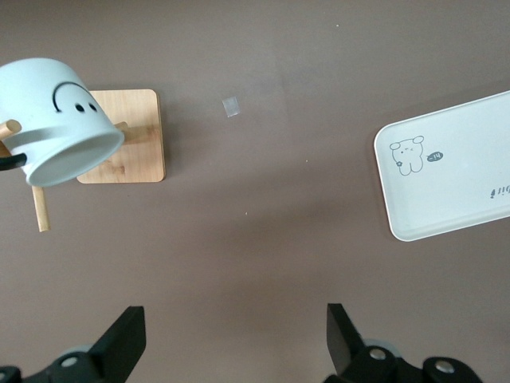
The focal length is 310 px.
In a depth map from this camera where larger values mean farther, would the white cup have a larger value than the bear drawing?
no
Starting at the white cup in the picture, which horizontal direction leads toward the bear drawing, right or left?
right
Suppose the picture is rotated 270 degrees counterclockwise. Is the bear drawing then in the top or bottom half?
bottom
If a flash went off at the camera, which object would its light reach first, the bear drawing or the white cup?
the white cup
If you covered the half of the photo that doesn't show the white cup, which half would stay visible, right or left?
left
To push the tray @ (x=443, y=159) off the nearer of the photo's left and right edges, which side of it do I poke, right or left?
left
